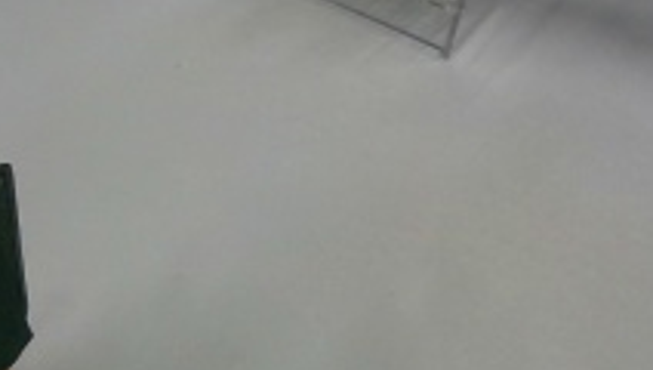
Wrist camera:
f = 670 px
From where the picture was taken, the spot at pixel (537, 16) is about 429 millimetres away.
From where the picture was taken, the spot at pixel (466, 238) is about 296 millimetres away.
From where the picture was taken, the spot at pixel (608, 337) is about 271 millimetres away.
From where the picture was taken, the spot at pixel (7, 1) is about 370 millimetres away.
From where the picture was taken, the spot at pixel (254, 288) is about 264 millimetres away.
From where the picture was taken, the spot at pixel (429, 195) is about 312 millimetres away.
